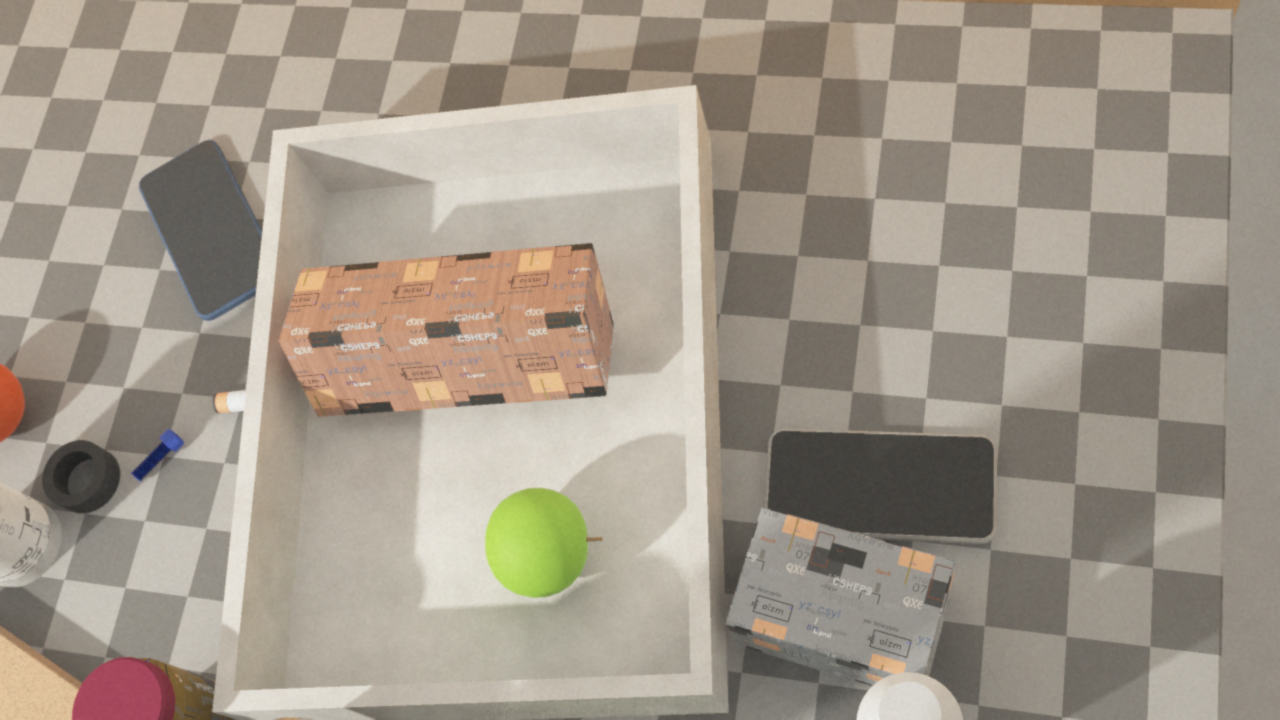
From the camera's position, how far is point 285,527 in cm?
92.5

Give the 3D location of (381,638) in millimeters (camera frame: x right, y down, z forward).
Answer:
(-168, 180, 906)

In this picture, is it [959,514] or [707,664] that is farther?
[959,514]

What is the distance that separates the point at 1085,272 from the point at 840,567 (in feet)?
0.90

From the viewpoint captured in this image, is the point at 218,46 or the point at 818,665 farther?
the point at 218,46

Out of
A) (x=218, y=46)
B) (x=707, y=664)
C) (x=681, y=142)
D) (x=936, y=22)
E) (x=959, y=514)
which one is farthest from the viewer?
(x=218, y=46)

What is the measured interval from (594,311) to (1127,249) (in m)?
0.35

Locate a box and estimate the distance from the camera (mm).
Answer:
[451,331], 878 mm

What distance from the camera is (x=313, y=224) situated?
1011 mm

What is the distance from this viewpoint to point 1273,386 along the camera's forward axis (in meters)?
1.61

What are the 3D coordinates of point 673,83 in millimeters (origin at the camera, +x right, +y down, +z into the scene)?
(25, -203, 1026)

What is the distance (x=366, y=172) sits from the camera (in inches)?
39.91

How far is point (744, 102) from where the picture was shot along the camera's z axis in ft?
3.31

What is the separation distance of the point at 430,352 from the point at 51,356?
33.4 centimetres

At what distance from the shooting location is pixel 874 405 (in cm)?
90.7

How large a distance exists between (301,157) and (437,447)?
23.2cm

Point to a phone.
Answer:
[887,483]

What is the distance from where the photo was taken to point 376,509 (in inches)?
37.01

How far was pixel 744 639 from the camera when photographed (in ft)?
2.74
